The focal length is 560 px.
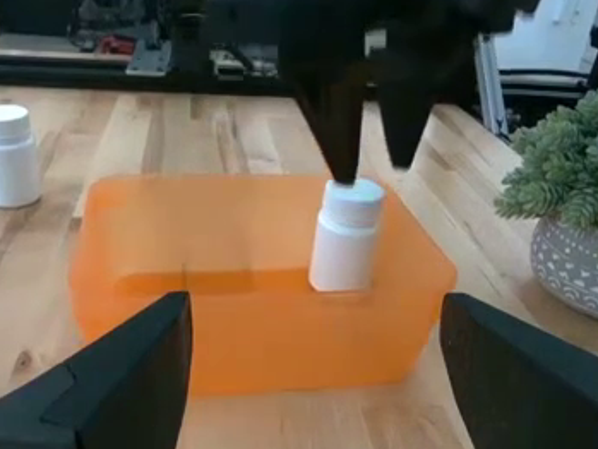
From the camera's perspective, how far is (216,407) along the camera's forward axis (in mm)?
277

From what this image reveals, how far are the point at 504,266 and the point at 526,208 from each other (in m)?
0.078

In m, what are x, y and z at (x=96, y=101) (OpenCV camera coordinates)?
(-0.236, -0.143, 0.631)

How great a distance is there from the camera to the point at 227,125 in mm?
615

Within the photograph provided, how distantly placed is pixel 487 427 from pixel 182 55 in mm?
679

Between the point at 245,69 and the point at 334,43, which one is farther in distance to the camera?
the point at 245,69

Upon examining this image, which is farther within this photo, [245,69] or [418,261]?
[245,69]

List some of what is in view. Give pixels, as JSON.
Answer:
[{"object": "basket", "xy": [249, 292]}]

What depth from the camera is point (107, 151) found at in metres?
0.527

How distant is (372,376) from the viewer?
0.295 meters

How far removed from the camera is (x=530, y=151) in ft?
1.188

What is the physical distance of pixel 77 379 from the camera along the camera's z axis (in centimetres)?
6.8

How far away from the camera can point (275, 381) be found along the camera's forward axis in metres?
0.285

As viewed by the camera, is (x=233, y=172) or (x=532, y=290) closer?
(x=532, y=290)

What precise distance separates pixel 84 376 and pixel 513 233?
457 millimetres

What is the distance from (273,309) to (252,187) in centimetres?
11.8

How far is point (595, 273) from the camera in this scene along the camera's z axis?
13.72 inches

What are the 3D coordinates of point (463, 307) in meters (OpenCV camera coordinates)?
(0.029, 0.015, 0.099)
